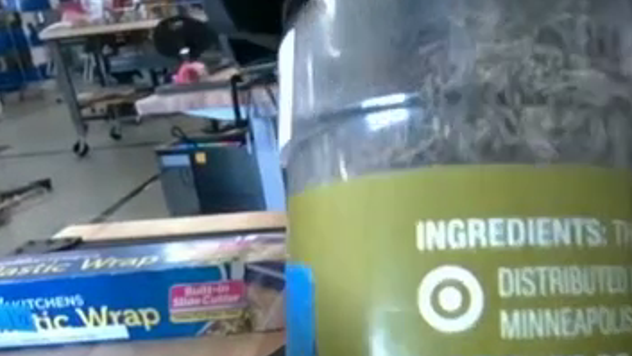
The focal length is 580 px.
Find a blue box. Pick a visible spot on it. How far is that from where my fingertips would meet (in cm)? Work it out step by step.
Where the fingertips would meet: pixel (447, 339), depth: about 11.0 cm
Blue box: pixel (181, 288), depth: about 42.9 cm
Forward = object depth - fingertip depth = 42.9 - 11.0 = 31.9 cm
Right of the fingertips: about -16.8 cm
Down from the fingertips: about 1.9 cm
Straight-line distance = sqrt(forward^2 + right^2 + down^2) = sqrt(31.9^2 + (-16.8)^2 + 1.9^2) = 36.1 cm
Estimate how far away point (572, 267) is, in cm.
6.1
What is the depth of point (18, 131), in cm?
419.8
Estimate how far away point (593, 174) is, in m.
0.063
